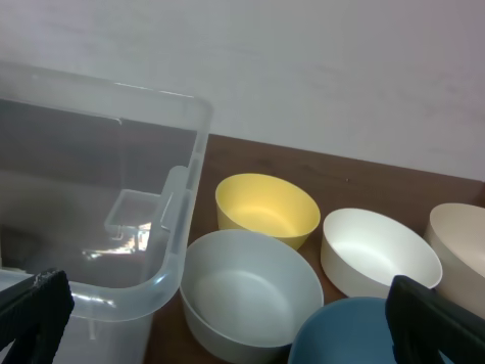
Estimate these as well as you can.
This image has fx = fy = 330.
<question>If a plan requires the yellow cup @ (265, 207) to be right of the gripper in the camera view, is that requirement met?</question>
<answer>yes</answer>
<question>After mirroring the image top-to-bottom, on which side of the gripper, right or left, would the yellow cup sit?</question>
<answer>right</answer>
